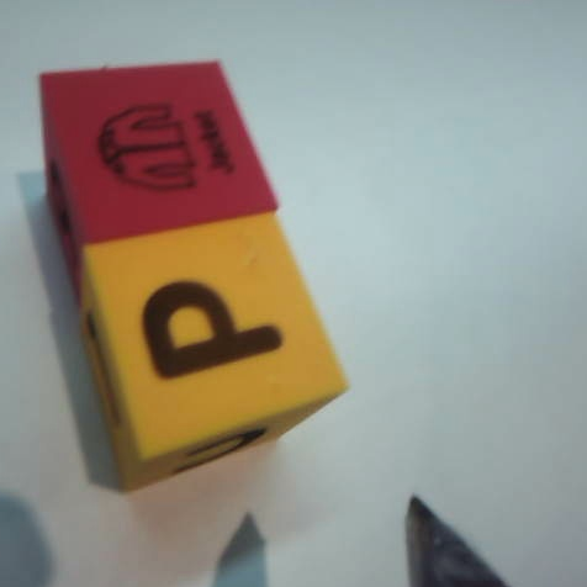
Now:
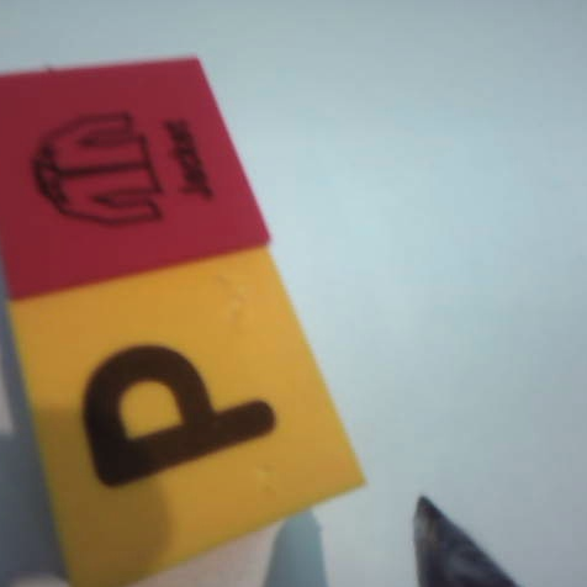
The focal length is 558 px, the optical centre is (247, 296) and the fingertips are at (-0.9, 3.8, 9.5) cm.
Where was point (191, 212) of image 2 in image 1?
[217, 183]
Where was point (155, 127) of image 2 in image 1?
[189, 116]
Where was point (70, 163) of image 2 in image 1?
[126, 142]
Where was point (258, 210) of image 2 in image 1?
[268, 183]
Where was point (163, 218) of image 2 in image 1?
[196, 187]
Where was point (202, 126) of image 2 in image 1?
[224, 116]
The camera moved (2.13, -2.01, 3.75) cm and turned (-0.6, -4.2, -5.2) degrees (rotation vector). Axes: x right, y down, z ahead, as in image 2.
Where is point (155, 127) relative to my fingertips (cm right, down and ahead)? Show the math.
Same point in image 1: (189, 116)
Lens distortion: small
Corrected for the turn = (189, 116) rotated by (0.6, 4.2, 5.2) degrees = (247, 108)
Shift in x = 247 - 155 = 92 px
Pixels from centre = 247 - 247 = 0 px
Depth = (focal length * move right - pixels from centre * move ahead) / shift = (558 * 2.13 - 0 * 3.75) / 92 = (1188.54 - 0) / 92 = 1188.54 / 92 = 12.9 cm
Right of the camera = (x - centre x) * depth / focal length = (155 - 247) * 12.9 / 558 = -2.1 cm
Down from the camera = (y - centre y) * depth / focal length = (127 - 296) * 12.9 / 558 = -3.9 cm
From the fingertips = (right, down, depth) - fingertips = (-2.1, -3.9, 12.9) - (-0.9, 3.8, 9.5) = (-1.2, -7.7, 3.4) cm
If I closed now, would that point be between the fingertips? no
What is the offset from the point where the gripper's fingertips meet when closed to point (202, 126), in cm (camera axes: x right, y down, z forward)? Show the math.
Same point in image 1: (224, 116)
Lens distortion: small
Corrected for the turn = (224, 116) rotated by (0.6, 4.2, 5.2) degrees = (282, 110)
Shift in x = 282 - 202 = 80 px
Pixels from centre = 282 - 247 = 35 px
Depth = (focal length * move right - pixels from centre * move ahead) / shift = (558 * 2.13 - 35 * 3.75) / 80 = (1188.54 - 131.25) / 80 = 1057.29 / 80 = 13.2 cm
Right of the camera = (x - centre x) * depth / focal length = (202 - 247) * 13.2 / 558 = -1.1 cm
Down from the camera = (y - centre y) * depth / focal length = (126 - 296) * 13.2 / 558 = -4.0 cm
From the fingertips = (right, down, depth) - fingertips = (-1.1, -4.0, 13.2) - (-0.9, 3.8, 9.5) = (-0.2, -7.8, 3.7) cm
If I closed now, would that point be between the fingertips? no
